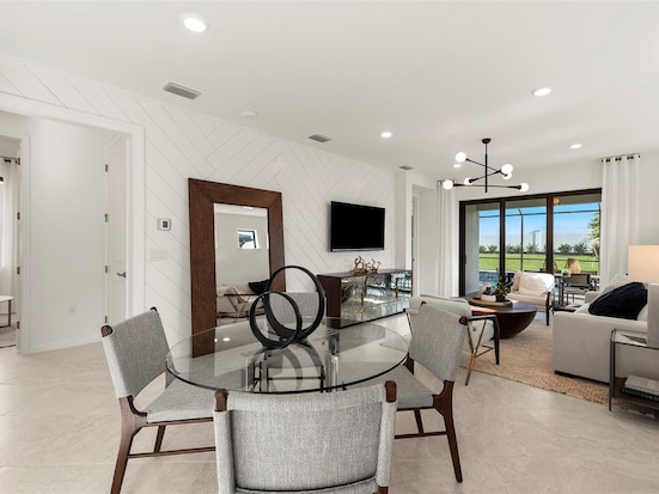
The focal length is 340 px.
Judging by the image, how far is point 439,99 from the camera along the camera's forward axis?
324 cm

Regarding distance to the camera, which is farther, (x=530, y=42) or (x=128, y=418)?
(x=530, y=42)

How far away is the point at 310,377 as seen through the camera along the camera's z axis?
63.7 inches

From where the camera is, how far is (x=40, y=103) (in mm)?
2789

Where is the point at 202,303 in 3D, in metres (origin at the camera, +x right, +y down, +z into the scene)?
(-1.33, 0.59, 3.62)

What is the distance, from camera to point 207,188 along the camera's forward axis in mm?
3750

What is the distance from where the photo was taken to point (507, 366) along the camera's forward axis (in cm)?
335

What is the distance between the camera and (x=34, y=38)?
96.0 inches

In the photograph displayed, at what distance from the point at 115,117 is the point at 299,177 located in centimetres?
225

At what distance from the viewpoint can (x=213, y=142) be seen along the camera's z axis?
386 cm

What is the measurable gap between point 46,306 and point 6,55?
261 cm

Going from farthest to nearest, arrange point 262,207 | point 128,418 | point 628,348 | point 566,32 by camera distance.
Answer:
1. point 262,207
2. point 628,348
3. point 566,32
4. point 128,418

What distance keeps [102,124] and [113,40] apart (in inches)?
36.1

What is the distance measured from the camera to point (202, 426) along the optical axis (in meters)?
2.35

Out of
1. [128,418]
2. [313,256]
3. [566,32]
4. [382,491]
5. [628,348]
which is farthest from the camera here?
[313,256]

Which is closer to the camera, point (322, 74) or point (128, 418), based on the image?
point (128, 418)

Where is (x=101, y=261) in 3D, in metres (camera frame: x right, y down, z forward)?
(-2.90, 0.18, 4.42)

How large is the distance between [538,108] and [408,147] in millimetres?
1807

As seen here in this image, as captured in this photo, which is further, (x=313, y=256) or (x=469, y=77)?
(x=313, y=256)

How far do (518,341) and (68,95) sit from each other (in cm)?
536

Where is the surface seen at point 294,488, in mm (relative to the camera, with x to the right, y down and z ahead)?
(-99, 700, 987)

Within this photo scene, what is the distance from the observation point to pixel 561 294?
5.86 metres

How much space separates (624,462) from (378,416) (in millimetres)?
1916
